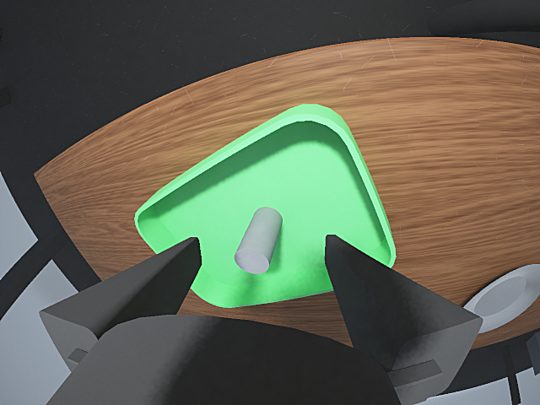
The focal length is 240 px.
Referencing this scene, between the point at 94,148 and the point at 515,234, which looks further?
the point at 94,148

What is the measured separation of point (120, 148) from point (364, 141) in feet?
0.948

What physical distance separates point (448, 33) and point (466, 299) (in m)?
0.746

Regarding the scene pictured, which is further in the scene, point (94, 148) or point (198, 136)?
point (94, 148)

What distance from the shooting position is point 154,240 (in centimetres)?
30.0

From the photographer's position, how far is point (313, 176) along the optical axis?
0.761ft

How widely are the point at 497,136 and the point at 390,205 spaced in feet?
0.461

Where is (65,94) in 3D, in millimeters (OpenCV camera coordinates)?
(-1279, -677, 1032)

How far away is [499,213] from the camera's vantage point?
0.645ft

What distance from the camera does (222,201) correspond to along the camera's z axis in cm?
27.4

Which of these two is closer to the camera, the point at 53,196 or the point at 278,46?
the point at 53,196

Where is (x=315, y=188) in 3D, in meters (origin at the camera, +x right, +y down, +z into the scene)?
(0.046, -0.014, 0.238)

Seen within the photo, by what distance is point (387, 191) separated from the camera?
0.224 meters

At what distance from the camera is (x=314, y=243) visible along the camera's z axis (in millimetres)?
278

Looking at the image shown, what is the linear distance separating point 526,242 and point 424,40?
30.8 cm

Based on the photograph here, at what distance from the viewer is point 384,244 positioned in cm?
24.6

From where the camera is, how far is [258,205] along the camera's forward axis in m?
0.266
